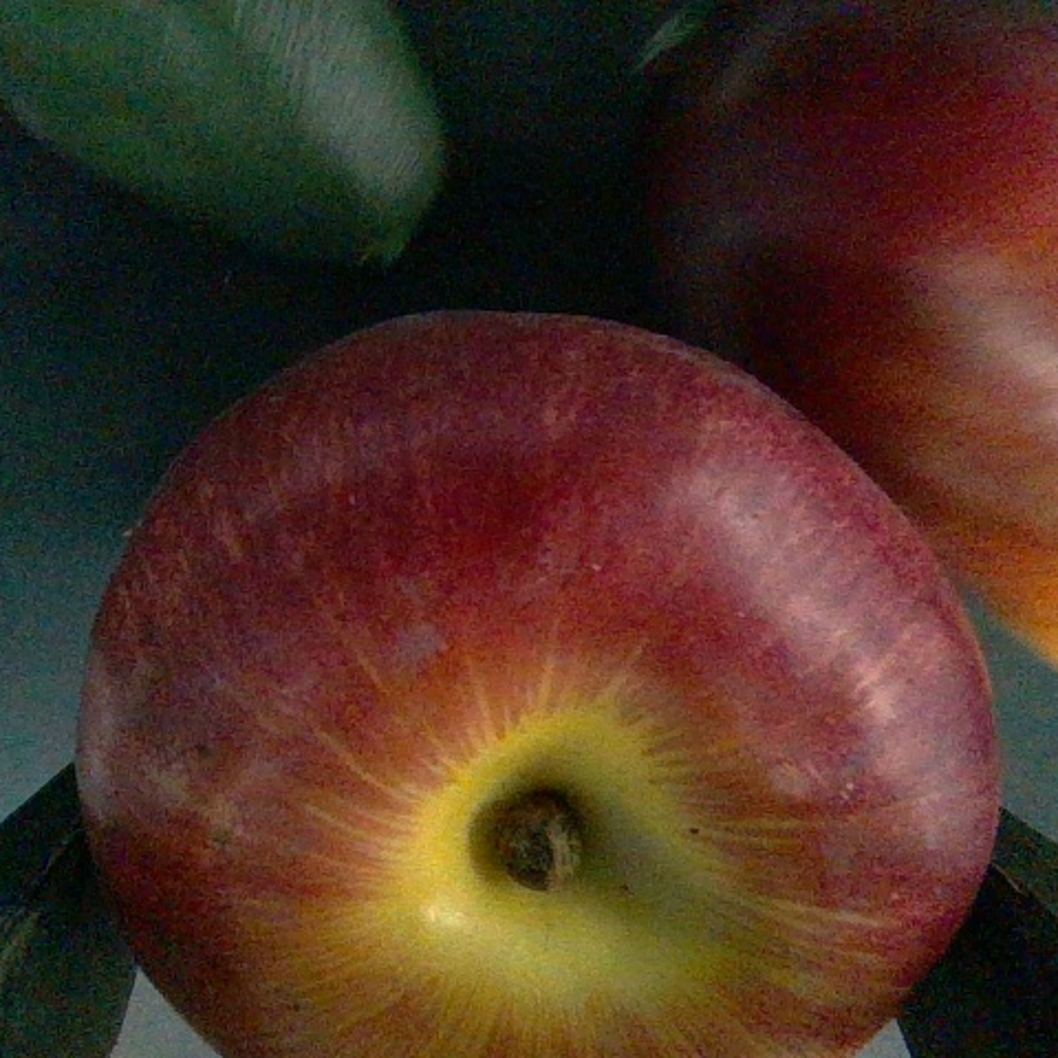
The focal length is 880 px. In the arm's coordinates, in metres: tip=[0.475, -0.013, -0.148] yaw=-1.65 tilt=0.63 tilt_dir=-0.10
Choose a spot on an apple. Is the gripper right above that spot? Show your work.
Apple: pixel (538, 710)
Spot straight below the gripper: (496, 736)
Offset right in the image: about -0.001 m
Offset up in the image: about 0.006 m
Image right, in the arm's axes = (cos(yaw), sin(yaw)) = (cos(-1.65), sin(-1.65)) = (-0.079, -0.997)
Image up, in the arm's axes = (-sin(yaw), cos(yaw)) = (0.997, -0.079)
Move = offset right * image right + offset up * image up = -0.001 * (-0.079, -0.997) + 0.006 * (0.997, -0.079) = (0.006, 0.001) m
Target = tip + move = (0.475, -0.013) + (0.006, 0.001) = (0.481, -0.012) m
Distance to move = sqrt(0.006^2 + 0.001^2) = 0.006 m
Lined up (within 0.02 m)? 0.006 < 0.02, so yes
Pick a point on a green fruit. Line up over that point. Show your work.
Green fruit: pixel (278, 120)
Spot straight below the gripper: (496, 736)
Offset right in the image: about -0.029 m
Offset up in the image: about 0.077 m
Image right, in the arm's axes = (cos(yaw), sin(yaw)) = (cos(-1.65), sin(-1.65)) = (-0.079, -0.997)
Image up, in the arm's axes = (-sin(yaw), cos(yaw)) = (0.997, -0.079)
Move = offset right * image right + offset up * image up = -0.029 * (-0.079, -0.997) + 0.077 * (0.997, -0.079) = (0.079, 0.023) m
Target = tip + move = (0.475, -0.013) + (0.079, 0.023) = (0.554, 0.010) m
Distance to move = sqrt(0.079^2 + 0.023^2) = 0.082 m
Lined up before moving (within 0.02 m)? 0.082 >= 0.02, so no
